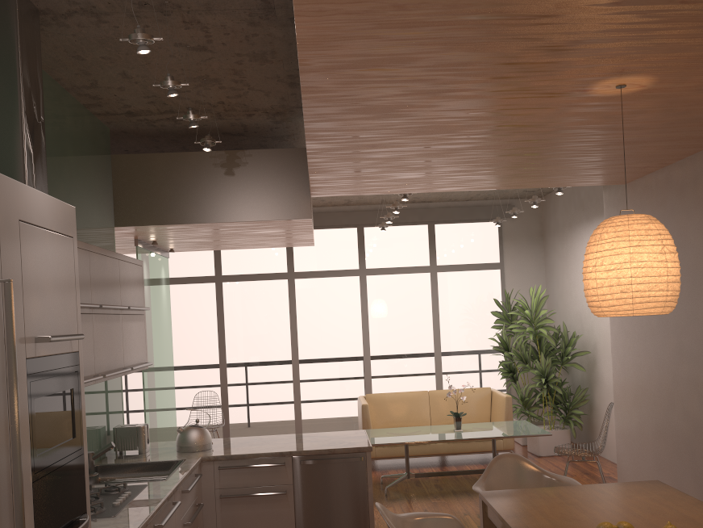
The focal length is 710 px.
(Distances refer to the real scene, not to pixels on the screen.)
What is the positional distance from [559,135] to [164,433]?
490 cm

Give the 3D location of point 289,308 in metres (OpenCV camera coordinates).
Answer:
(-0.89, 0.63, 10.09)

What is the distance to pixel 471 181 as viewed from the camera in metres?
5.41

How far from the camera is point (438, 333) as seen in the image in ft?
33.3

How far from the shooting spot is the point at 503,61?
287cm

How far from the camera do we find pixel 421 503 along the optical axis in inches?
262

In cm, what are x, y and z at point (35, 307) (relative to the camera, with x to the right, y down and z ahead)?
(-99, 14, 225)

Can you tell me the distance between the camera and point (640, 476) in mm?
5707

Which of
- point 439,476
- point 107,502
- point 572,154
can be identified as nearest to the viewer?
point 107,502

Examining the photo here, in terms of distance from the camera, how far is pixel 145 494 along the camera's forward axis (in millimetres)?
3852

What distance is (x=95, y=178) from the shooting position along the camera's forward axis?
17.4 ft

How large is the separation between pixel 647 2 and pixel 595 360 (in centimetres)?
671

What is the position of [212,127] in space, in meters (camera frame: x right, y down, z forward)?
(-1.12, -1.09, 5.84)

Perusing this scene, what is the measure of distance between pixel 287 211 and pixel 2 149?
2687 mm

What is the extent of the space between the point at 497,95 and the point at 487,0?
40.6 inches

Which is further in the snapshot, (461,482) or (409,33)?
(461,482)

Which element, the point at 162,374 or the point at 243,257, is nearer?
the point at 162,374

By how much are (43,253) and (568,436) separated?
751cm

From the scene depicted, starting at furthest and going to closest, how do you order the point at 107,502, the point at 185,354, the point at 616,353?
1. the point at 185,354
2. the point at 616,353
3. the point at 107,502

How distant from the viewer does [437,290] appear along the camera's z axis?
10192 millimetres

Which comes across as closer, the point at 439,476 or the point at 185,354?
the point at 439,476

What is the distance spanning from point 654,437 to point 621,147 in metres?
2.38

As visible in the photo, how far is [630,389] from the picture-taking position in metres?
5.87
